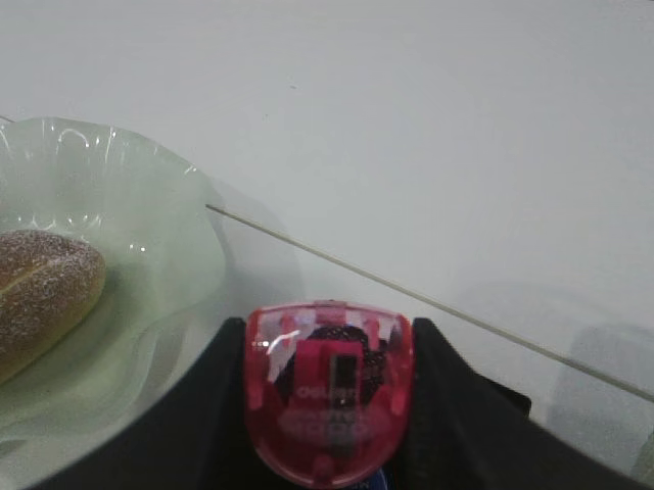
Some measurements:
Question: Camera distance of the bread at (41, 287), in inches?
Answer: Its depth is about 9.2 inches.

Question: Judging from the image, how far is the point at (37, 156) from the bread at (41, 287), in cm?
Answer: That's roughly 11.7 centimetres.

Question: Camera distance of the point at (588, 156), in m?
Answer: Close to 0.409 metres.

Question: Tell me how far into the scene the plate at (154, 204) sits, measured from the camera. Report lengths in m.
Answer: Estimated at 0.306 metres.

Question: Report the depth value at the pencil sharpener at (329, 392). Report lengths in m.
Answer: Depth: 0.103 metres.

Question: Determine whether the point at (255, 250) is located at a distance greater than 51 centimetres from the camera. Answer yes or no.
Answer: no

